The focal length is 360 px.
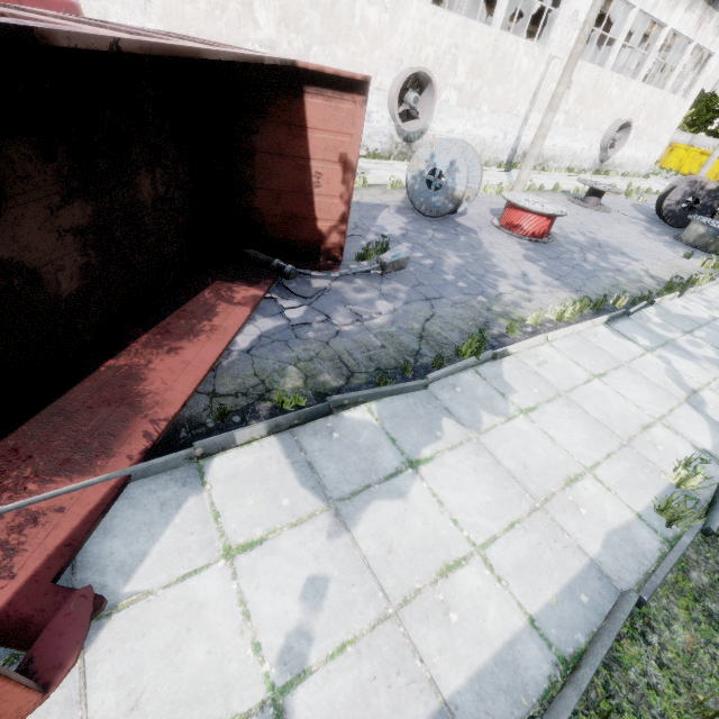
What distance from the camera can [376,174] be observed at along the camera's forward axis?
14.3 meters

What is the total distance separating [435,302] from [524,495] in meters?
4.00

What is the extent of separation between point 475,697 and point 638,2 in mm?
29866

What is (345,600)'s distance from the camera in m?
2.88

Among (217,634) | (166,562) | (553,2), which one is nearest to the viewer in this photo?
(217,634)

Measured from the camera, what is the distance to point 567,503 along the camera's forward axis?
3.96 meters

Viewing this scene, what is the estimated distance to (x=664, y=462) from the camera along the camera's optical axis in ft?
15.5

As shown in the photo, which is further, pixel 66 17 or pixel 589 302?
pixel 589 302

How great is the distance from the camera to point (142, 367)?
13.8ft

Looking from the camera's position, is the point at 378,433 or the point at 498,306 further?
the point at 498,306

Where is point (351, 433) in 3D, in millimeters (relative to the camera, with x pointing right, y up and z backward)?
(-98, -855, -4176)

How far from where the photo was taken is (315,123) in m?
5.65

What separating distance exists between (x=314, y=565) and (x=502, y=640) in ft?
5.29

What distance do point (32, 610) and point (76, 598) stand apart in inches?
10.5

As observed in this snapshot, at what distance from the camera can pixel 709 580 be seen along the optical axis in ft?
11.7

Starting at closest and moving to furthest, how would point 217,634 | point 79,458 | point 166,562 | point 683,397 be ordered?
1. point 217,634
2. point 166,562
3. point 79,458
4. point 683,397

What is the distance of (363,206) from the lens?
1084 cm

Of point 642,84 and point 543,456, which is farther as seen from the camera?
point 642,84

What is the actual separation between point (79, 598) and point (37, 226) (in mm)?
3130

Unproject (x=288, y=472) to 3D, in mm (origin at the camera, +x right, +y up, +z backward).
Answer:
(-724, -1146, -3650)

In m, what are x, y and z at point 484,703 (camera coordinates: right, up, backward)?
(0.89, -2.44, -2.54)

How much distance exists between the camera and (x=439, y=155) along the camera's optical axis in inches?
400

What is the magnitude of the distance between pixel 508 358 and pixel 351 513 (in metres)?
3.86
